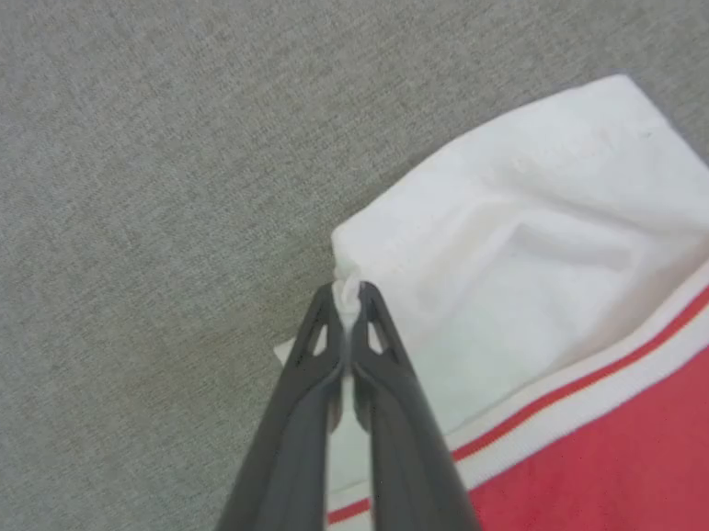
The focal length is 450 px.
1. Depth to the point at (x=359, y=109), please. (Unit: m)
0.132 m.
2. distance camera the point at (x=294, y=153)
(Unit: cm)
13.4 cm.
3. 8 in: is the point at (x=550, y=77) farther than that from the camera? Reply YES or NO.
NO.
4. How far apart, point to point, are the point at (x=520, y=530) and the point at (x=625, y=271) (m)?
0.084 m.
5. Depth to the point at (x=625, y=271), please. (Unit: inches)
5.2 in.
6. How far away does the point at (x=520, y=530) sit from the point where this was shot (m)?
0.138 m.
